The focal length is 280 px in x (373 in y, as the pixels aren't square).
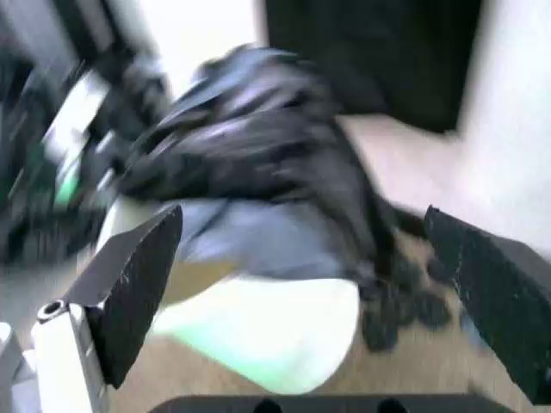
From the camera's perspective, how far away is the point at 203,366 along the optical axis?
0.520m

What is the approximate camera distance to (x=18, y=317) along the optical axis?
1.986 feet

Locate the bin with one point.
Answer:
(268, 335)

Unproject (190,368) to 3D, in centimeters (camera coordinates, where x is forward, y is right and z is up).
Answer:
(52.1, -15.2, -22.6)

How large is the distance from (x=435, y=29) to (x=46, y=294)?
831 millimetres

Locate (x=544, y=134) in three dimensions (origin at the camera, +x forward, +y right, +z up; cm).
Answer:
(37.9, 37.5, 7.5)

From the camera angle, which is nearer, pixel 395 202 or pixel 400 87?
pixel 400 87

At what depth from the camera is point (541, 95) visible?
0.363 m

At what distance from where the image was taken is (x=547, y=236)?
1.417ft

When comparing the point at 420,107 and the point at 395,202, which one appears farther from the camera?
the point at 395,202

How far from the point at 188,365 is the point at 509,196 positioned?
59.1 centimetres

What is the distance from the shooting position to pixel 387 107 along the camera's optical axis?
0.458 metres

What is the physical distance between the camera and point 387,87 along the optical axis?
17.38 inches

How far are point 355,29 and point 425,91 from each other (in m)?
0.126

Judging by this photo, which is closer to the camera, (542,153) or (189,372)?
(542,153)

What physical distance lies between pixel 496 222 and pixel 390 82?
0.852 feet

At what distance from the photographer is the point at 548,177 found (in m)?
0.398

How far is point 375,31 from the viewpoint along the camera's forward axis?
1.341 ft
